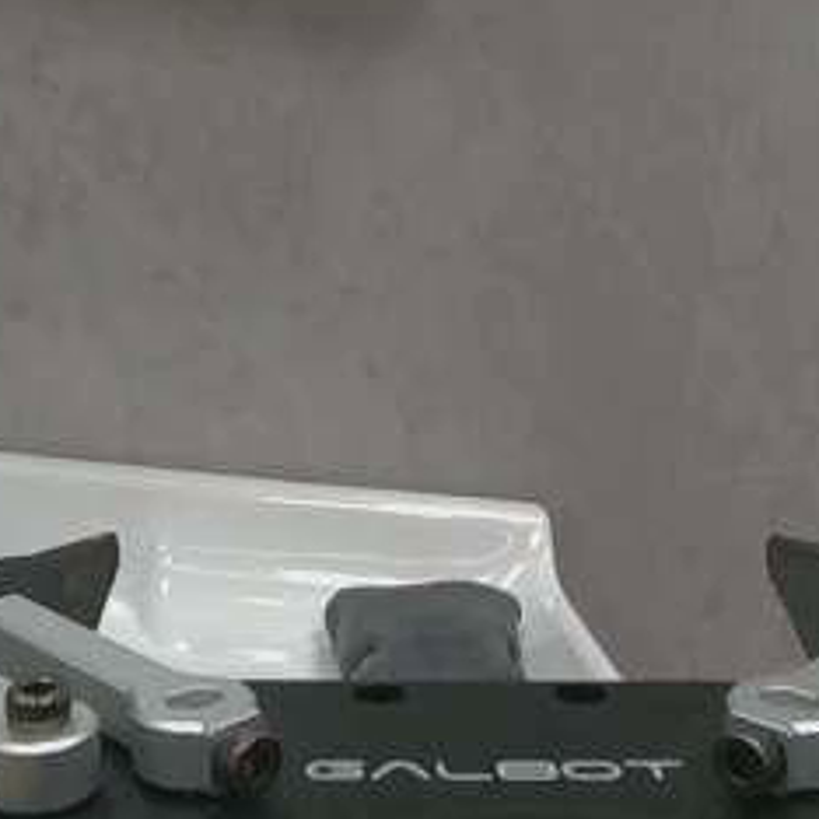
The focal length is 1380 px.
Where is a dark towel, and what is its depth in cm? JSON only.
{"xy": [428, 624], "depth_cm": 64.5}
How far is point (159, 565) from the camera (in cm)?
73.1
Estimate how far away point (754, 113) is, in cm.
79.2
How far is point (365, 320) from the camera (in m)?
0.773
